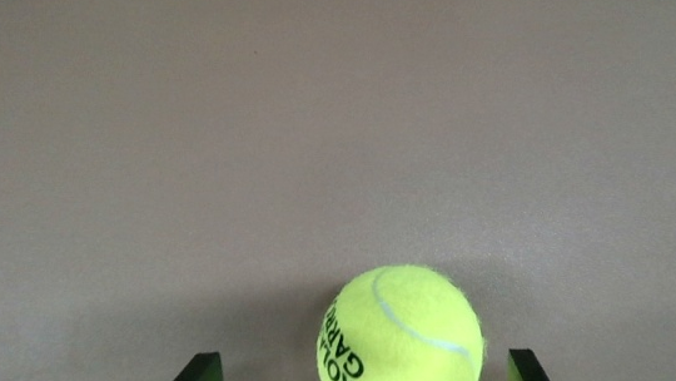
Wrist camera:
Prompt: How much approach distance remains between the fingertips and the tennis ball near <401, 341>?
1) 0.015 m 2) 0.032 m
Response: 1

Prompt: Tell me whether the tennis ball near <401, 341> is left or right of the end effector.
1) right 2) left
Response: 1

